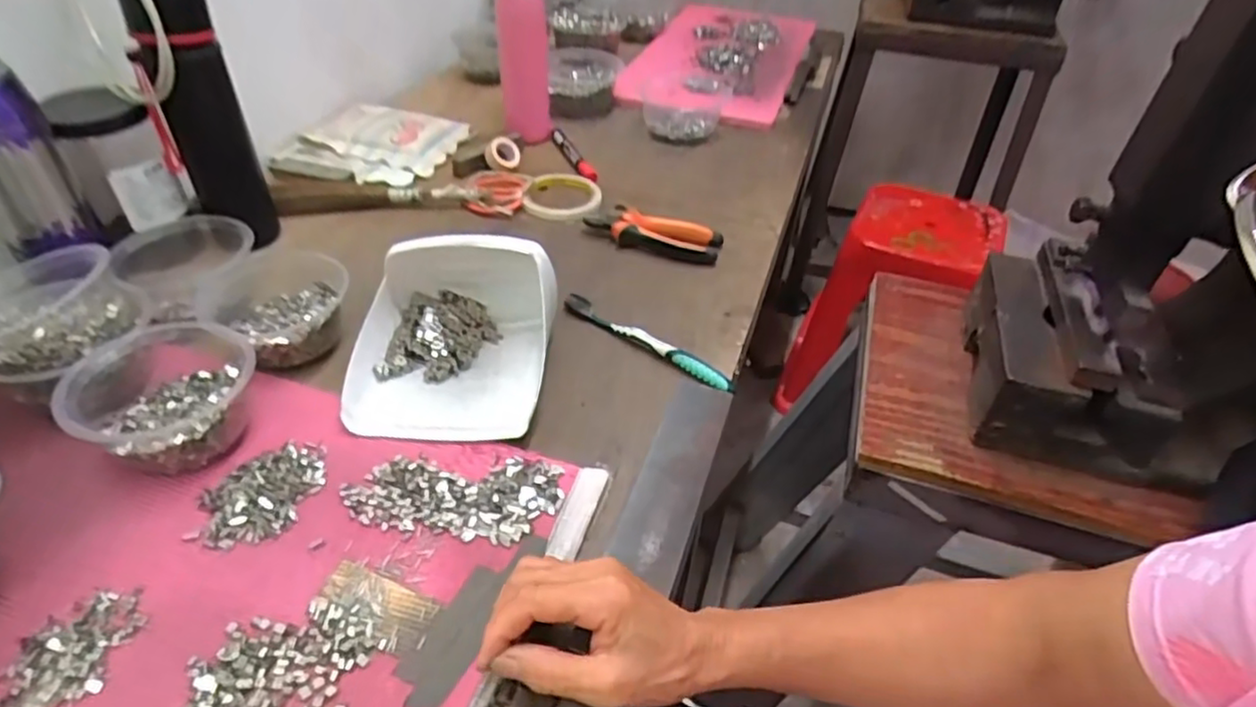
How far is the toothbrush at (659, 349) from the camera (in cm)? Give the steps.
Edges: (565, 299), (734, 389)
Physical size parallel to the image plane ≈ 17.2 cm
Apparent size = √((734 − 565)² + (389 − 299)²) = 191 px
Focal length ≈ 680 px
Distance from the camera = focal length × physical size ÷ apparent size = 680 × 17.2 ÷ 191 = 61.2 cm
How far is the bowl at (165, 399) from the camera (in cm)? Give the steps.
Edges: (51, 397), (248, 397)
Physical size parallel to the image plane ≈ 14.1 cm
Apparent size = 248 − 51 = 197 px
Distance from the camera = focal length × physical size ÷ apparent size = 680 × 14.1 ÷ 197 = 48.7 cm
